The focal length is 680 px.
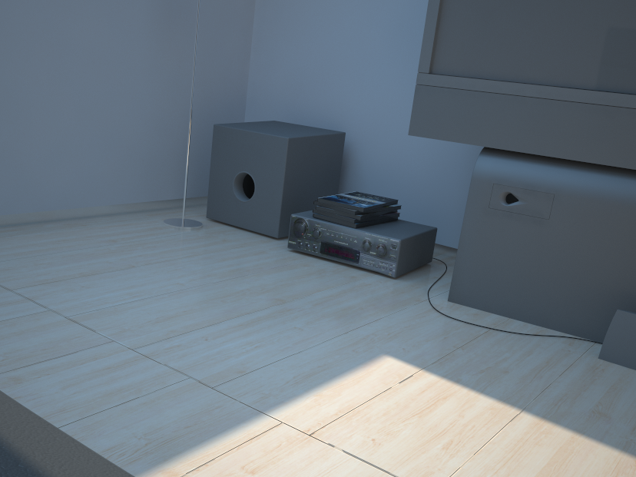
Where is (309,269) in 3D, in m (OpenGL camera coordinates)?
(-0.03, -0.11, -2.36)

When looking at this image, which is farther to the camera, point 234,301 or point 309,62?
point 309,62

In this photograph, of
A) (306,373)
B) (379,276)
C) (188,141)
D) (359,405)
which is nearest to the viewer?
(359,405)

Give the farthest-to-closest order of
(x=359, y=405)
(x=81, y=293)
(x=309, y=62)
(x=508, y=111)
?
(x=309, y=62)
(x=508, y=111)
(x=81, y=293)
(x=359, y=405)

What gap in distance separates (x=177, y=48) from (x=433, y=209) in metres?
1.28

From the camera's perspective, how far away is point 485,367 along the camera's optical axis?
5.50ft

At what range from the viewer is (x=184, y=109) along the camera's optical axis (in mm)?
3009

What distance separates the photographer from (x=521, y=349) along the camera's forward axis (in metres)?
1.84

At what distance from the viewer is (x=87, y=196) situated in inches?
106

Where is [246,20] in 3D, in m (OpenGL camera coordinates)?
(-0.34, 1.02, -3.20)

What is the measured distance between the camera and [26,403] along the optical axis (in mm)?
1229

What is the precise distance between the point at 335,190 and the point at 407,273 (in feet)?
2.15

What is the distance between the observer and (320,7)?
3.02 meters

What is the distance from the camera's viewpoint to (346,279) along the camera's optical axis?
2.28 meters

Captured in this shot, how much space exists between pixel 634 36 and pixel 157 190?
1.94m

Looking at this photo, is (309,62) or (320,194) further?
(309,62)

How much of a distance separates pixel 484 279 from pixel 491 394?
65 centimetres

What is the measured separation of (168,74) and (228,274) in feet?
3.72

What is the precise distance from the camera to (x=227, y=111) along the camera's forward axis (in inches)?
127

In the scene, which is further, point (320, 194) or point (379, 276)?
point (320, 194)

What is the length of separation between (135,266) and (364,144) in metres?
1.24

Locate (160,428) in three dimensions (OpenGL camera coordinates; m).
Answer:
(-0.28, -0.34, -1.20)

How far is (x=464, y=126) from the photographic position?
2.13 metres
